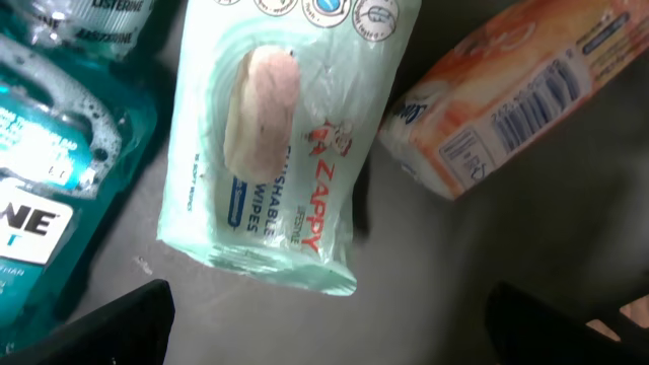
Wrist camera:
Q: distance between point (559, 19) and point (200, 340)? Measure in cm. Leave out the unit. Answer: 18.8
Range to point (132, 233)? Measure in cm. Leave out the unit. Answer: 14.2
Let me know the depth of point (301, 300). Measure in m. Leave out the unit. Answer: 0.158
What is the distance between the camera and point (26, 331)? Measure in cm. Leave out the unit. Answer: 12.5
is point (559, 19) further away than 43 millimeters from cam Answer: yes
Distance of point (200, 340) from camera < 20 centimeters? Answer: yes
